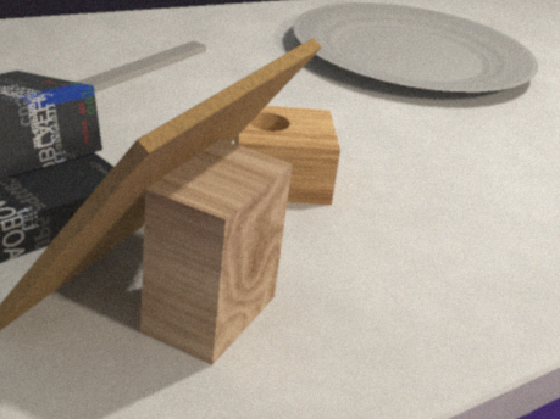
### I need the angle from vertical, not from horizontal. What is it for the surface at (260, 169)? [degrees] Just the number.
90

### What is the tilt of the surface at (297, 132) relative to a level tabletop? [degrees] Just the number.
0

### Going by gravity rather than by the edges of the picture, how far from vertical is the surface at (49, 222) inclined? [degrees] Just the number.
0

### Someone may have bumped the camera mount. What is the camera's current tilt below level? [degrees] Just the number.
32

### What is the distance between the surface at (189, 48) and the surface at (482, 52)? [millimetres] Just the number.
308

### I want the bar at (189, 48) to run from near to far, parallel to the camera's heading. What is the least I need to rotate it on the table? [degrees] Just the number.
30

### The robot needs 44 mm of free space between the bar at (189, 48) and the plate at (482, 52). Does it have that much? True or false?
True.

